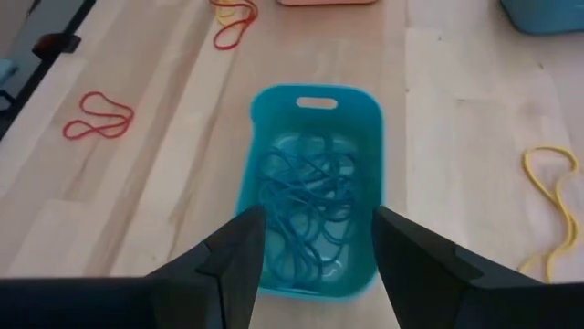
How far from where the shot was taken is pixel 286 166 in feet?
0.856

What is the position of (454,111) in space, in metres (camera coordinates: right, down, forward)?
(0.156, -0.054, 0.283)

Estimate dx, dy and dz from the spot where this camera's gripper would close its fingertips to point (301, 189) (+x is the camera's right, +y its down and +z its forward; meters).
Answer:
(-0.003, 0.000, 0.142)

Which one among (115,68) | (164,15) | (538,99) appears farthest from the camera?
(164,15)

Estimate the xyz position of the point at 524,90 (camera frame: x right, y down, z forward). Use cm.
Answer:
(22.7, -7.5, 28.6)

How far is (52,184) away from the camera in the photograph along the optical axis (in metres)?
0.285

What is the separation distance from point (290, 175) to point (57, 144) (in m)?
0.251

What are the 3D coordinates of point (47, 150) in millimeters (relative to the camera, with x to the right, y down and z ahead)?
(-254, -18, 304)

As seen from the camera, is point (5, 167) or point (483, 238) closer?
point (483, 238)

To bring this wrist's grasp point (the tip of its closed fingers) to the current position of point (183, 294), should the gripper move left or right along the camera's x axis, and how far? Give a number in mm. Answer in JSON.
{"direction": "left", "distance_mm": 26}

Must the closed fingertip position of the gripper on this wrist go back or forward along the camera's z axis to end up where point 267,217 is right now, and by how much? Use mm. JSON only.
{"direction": "forward", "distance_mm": 135}

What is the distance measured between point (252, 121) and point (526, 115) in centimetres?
25.3

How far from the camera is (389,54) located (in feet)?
1.056

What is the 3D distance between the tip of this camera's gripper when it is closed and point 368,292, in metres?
0.141

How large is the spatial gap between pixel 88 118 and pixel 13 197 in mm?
102

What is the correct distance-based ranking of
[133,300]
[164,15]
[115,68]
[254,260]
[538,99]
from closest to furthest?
[133,300] < [254,260] < [538,99] < [115,68] < [164,15]

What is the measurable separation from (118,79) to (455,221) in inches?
14.88

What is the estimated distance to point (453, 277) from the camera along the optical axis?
61 mm

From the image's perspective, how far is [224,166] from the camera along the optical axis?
10.92 inches

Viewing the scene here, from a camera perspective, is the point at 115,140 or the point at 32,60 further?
the point at 32,60

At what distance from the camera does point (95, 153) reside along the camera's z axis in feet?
0.975

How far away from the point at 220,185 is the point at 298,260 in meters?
0.098

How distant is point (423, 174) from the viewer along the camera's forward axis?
257 mm

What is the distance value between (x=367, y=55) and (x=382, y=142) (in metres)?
0.159

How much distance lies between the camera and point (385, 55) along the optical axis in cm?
32.2

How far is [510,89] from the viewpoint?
289mm

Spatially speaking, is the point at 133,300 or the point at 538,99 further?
the point at 538,99
